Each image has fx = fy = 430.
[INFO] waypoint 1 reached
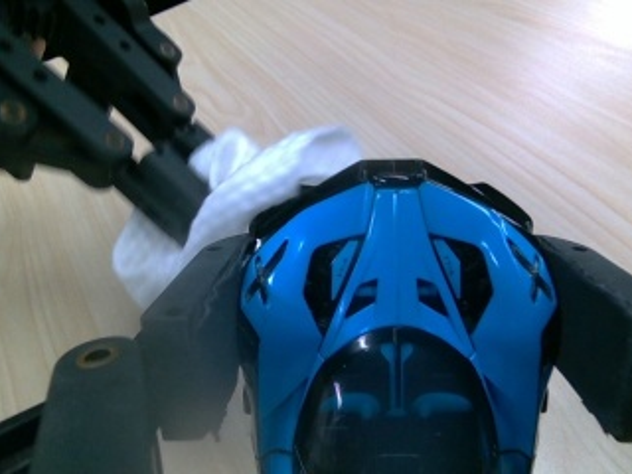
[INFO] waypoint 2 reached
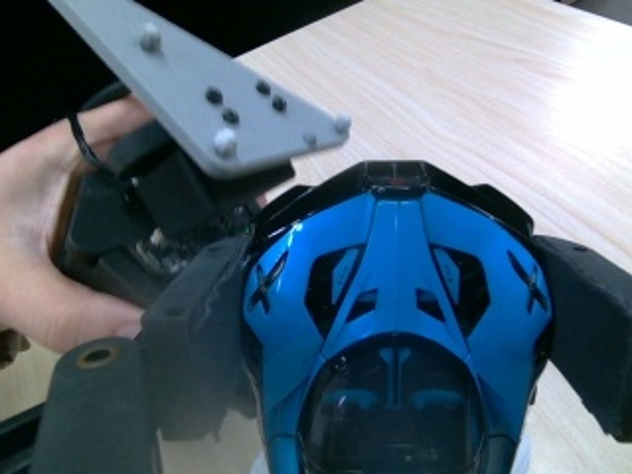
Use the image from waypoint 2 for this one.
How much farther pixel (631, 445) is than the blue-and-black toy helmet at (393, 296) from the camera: 108mm.
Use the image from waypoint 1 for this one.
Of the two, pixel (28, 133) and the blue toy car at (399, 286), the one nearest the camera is the blue toy car at (399, 286).
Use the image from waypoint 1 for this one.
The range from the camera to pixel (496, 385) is 73mm.
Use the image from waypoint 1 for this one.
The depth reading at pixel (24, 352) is 241mm.
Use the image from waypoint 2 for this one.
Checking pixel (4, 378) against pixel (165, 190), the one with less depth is pixel (165, 190).
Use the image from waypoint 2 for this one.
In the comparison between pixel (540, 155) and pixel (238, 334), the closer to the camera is pixel (238, 334).
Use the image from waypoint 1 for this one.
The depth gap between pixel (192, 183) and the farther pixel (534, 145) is 135mm.
